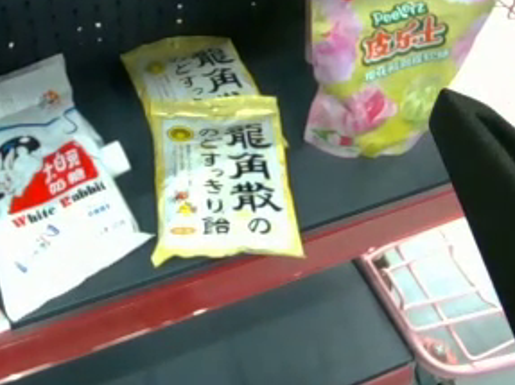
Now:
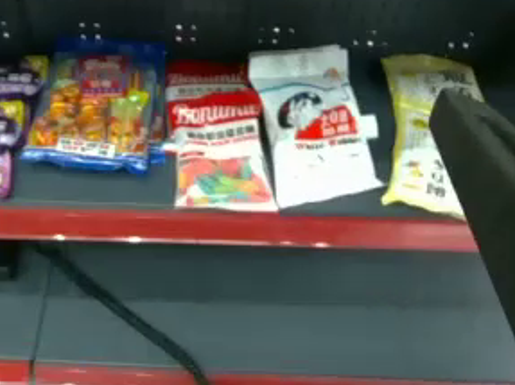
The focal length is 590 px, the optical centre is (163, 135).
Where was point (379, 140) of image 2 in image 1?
[132, 174]
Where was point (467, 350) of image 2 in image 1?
[322, 355]
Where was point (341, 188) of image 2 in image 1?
[93, 263]
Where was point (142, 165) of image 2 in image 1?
out of view
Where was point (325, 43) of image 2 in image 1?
[44, 56]
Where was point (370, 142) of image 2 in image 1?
[119, 180]
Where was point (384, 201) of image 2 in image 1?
[156, 261]
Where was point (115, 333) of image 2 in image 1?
out of view
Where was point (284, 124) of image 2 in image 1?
out of view
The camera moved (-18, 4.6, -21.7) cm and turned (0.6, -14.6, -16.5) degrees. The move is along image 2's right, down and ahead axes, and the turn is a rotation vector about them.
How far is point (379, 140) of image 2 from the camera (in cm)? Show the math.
Same point in image 1: (132, 174)
Lens distortion: small
With the camera's turn undone = (132, 174) rotated by (-0.6, 14.6, 16.5) degrees = (271, 192)
Parallax in x = 271 - 379 = -108 px
Pixels from centre = 271 - 163 = 108 px
Depth = (focal length × move right - pixels from centre × move ahead) / parallax = (590 × (-18) - 108 × (-21.7)) / (-108) = (-10620 - (-2343.6)) / (-108) = -8276.4 / (-108) = 76.6 cm
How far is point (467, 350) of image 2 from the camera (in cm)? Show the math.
Same point in image 1: (322, 355)
Lens distortion: small
With the camera's turn undone = (322, 355) rotated by (-0.6, 14.6, 16.5) degrees = (417, 446)
Parallax in y = 446 - 350 = 96 px
Pixels from centre = 446 - 135 = 311 px
Depth = (focal length × move down - pixels from centre × move ahead) / parallax = (590 × 4.6 - 311 × (-21.7)) / 96 = (2714 - (-6748.7)) / 96 = 9462.7 / 96 = 98.6 cm
